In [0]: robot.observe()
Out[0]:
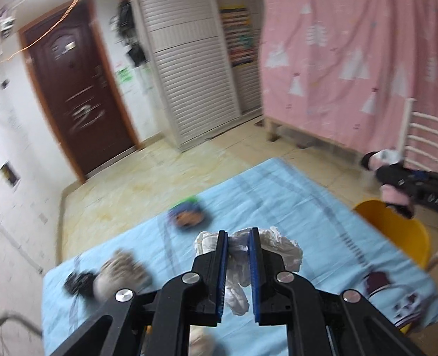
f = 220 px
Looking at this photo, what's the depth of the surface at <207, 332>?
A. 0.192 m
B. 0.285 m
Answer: A.
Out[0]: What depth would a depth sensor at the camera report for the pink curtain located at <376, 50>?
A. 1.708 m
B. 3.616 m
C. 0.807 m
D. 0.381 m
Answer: C.
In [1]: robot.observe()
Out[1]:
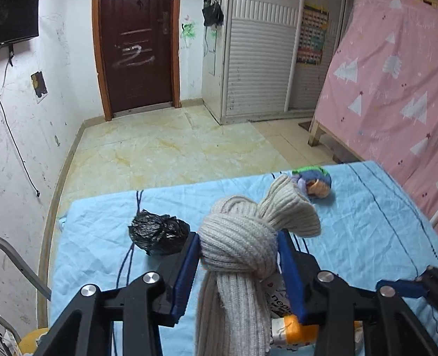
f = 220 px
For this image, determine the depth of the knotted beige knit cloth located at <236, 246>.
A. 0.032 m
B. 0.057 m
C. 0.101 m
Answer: C.
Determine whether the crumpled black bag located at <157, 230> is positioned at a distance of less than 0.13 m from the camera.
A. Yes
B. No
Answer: B.
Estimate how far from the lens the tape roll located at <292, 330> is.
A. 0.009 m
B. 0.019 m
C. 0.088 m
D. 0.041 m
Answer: C.
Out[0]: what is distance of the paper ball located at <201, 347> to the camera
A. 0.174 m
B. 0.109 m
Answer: A.
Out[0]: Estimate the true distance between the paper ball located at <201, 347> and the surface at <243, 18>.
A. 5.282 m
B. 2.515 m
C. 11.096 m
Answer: B.
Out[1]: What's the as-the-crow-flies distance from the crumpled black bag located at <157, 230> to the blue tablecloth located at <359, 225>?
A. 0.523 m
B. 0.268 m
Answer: B.
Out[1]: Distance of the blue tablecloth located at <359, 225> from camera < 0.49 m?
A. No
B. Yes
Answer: B.
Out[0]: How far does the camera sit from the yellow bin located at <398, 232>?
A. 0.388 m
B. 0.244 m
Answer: A.
